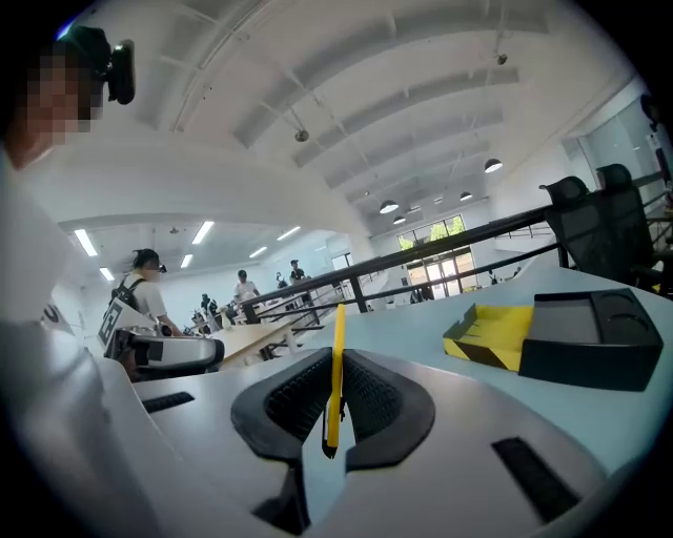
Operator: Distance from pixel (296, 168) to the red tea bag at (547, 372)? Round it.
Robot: not found
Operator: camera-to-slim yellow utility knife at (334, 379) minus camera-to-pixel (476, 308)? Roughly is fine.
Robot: -294 millimetres
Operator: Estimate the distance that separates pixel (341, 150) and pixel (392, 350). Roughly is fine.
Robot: 4389 millimetres
